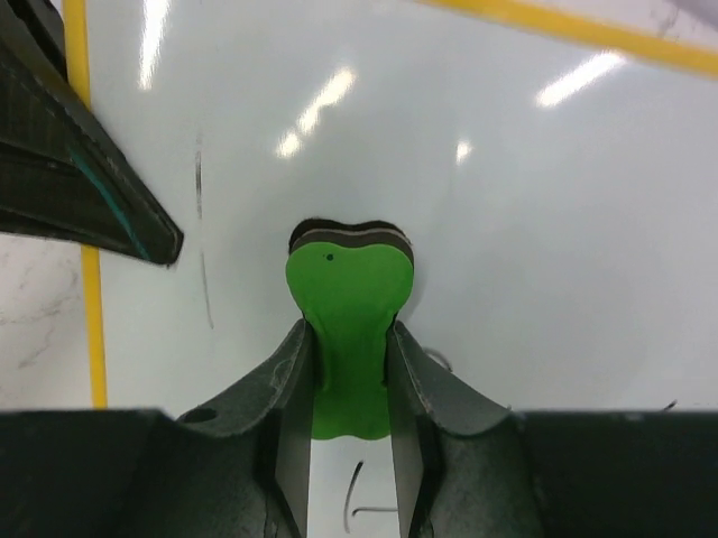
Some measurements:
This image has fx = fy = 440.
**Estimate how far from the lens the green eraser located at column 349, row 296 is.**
About 12.9 centimeters.

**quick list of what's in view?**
green bone-shaped object, black gripper fingers, whiteboard with yellow edging, dark pen marks, black object at left

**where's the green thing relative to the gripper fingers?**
The green object is between the two gripper fingers.

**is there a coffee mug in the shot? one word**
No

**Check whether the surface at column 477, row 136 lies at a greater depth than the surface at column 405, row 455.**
yep

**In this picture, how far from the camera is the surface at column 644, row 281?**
Looks like 14.3 centimeters.

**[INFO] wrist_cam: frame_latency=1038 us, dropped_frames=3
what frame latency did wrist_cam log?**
The logged frame latency was 1038 us.

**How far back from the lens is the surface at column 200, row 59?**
12.6 centimeters, roughly.

